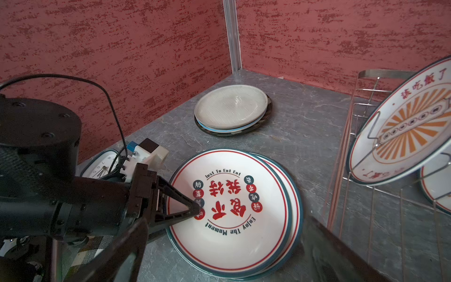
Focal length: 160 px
With a reach of 1000 mm from the fingertips, would the gripper be unable to touch the plate at x=232, y=106 without moving the arm?
(A) Yes
(B) No
B
is the plate at x=232, y=106 farther from the camera than the dish rack at x=387, y=214 or closer? pick one please
(A) closer
(B) farther
B
As pictured, is the dish rack at x=387, y=214 to the right or the left of the gripper fingers?
(A) right
(B) left
A
